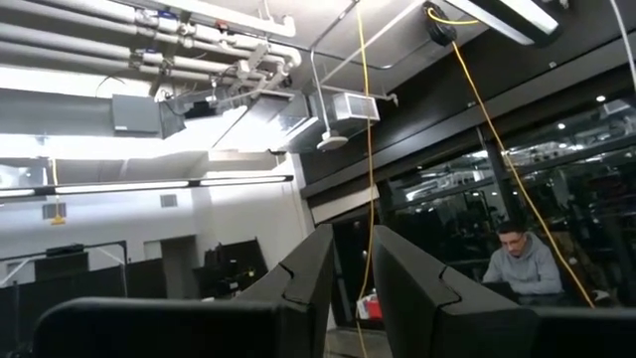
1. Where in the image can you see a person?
column 522, row 264
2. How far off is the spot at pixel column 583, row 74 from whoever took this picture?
2.70m
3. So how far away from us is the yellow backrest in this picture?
yellow backrest not found
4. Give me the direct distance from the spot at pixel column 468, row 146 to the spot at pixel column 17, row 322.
4.75m
